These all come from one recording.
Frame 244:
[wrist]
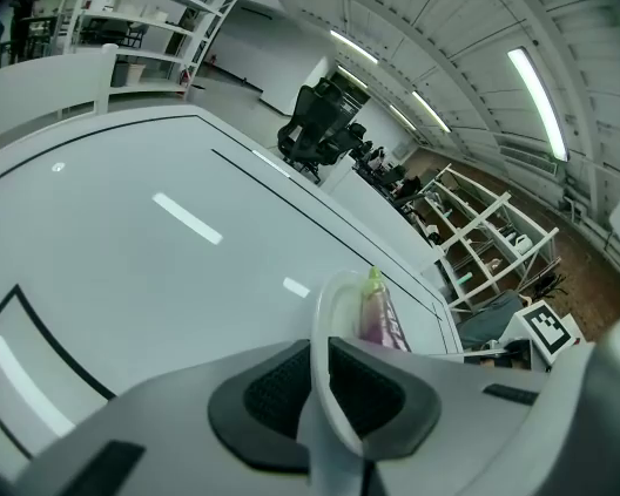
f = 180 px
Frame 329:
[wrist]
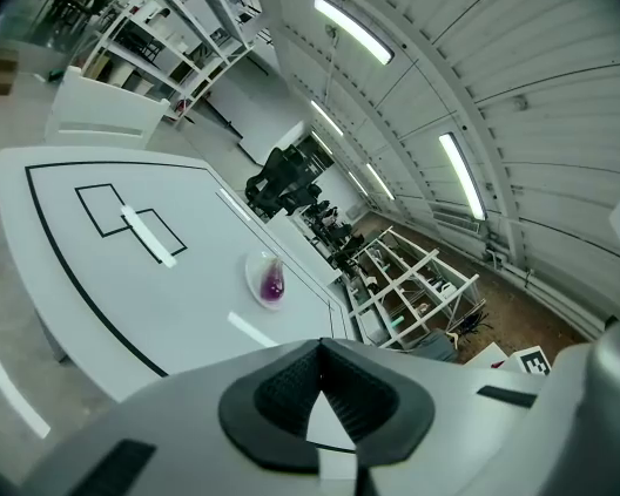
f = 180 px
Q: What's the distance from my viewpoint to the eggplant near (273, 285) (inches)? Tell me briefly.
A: About 12.7 inches.
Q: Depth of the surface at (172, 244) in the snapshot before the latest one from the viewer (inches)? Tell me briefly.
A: Approximately 4.9 inches.
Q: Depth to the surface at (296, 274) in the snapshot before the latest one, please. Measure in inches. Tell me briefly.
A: Maybe 7.3 inches.
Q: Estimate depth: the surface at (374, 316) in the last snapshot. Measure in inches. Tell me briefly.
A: About 108.2 inches from the camera.
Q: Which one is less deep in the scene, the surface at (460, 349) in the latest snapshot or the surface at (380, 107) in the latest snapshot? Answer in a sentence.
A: The surface at (460, 349) in the latest snapshot is closer.
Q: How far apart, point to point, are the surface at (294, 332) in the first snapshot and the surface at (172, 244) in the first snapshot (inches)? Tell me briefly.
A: Somewhere around 4.9 inches.
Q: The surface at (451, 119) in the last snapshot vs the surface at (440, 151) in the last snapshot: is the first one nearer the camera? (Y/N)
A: Y
